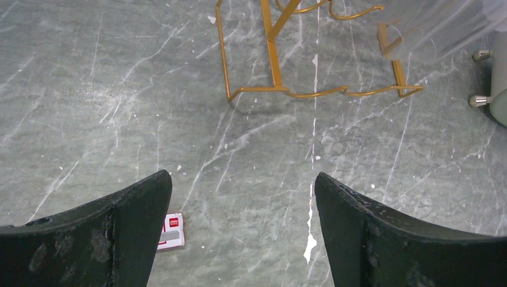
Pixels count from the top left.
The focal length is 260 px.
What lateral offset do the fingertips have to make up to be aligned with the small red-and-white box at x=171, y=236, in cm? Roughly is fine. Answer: left: 9 centimetres
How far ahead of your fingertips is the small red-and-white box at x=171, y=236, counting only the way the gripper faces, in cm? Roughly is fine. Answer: 2 centimetres
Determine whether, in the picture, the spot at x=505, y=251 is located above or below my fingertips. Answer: below
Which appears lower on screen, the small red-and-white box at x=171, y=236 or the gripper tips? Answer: the small red-and-white box at x=171, y=236
